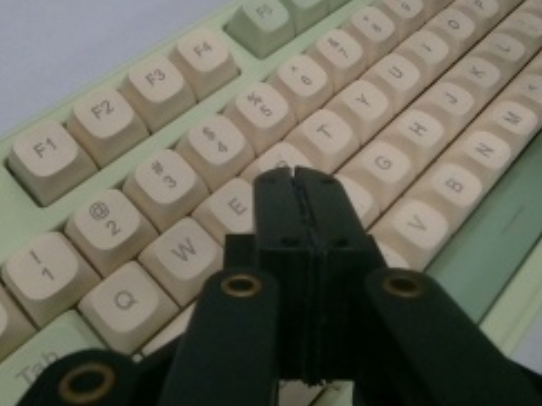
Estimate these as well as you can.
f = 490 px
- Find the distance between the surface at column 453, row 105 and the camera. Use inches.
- around 6.3 in
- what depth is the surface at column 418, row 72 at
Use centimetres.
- around 16.6 cm
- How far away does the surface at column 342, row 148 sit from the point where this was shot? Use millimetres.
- around 147 mm
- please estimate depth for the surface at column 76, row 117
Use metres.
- around 0.131 m
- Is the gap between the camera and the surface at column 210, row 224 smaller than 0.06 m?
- no
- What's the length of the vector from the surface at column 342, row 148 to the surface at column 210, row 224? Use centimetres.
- around 4.7 cm
